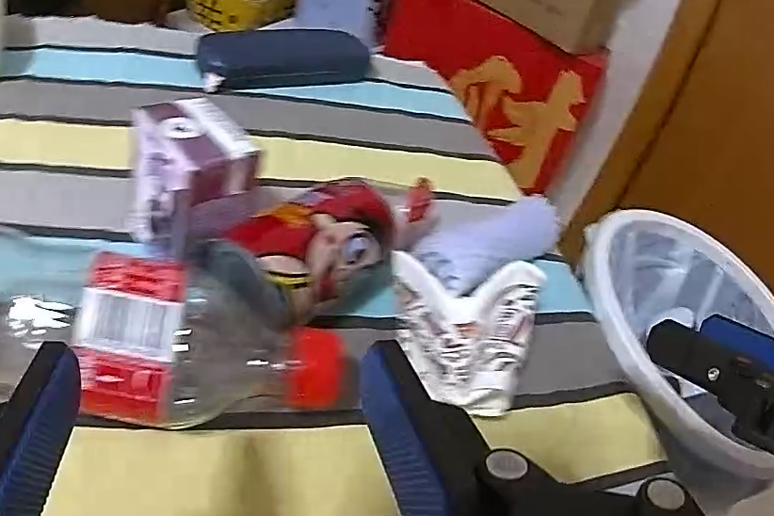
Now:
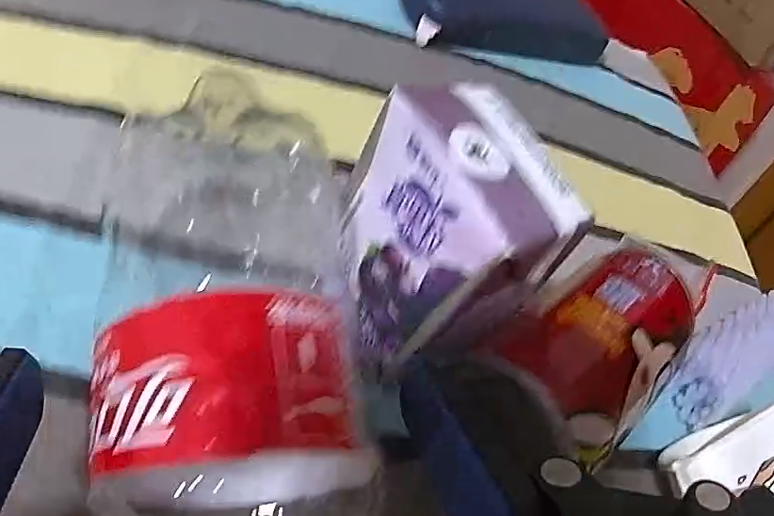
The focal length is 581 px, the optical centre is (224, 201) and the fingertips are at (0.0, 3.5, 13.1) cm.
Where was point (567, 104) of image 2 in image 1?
[334, 112]
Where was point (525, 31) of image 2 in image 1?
[292, 68]
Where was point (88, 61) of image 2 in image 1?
out of view
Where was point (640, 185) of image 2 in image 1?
[401, 155]
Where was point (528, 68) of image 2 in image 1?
[302, 92]
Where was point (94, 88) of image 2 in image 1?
out of view
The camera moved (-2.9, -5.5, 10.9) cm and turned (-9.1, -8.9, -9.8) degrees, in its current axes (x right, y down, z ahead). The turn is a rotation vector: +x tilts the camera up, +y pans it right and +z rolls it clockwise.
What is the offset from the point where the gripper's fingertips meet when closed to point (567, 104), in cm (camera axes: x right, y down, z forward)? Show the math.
Same point in image 1: (334, 112)
Lens distortion: too large to triangulate
Depth by eye ≈ 27.1 cm
Right of the camera ≈ 18.5 cm
Down from the camera ≈ -5.2 cm
Offset = (right, down, depth) - fingertips = (18.5, -5.2, 27.1) - (0.0, 3.5, 13.1) = (18.5, -8.7, 14.0) cm
Between the fingers? no
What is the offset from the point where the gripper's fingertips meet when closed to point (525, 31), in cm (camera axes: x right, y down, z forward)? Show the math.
Same point in image 1: (292, 68)
Lens distortion: too large to triangulate
Depth by eye ≈ 28.0 cm
Right of the camera ≈ 16.6 cm
Down from the camera ≈ -9.4 cm
Offset = (right, down, depth) - fingertips = (16.6, -9.4, 28.0) - (0.0, 3.5, 13.1) = (16.6, -12.9, 14.9) cm
Between the fingers? no
